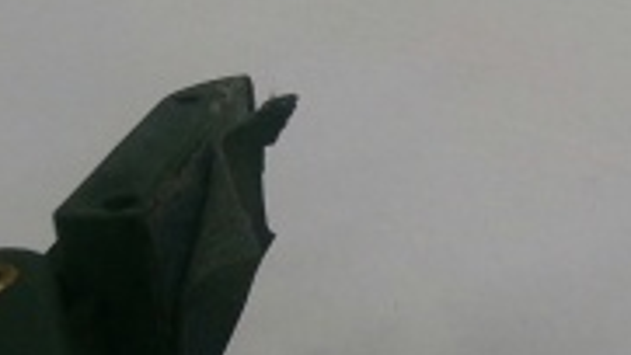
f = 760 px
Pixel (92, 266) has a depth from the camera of 8 centimeters.
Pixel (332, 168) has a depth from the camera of 19 centimeters.
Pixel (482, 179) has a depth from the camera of 19 centimeters.
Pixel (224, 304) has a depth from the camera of 10 centimeters.
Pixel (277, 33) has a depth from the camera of 23 centimeters.
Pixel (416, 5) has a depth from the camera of 24 centimeters.
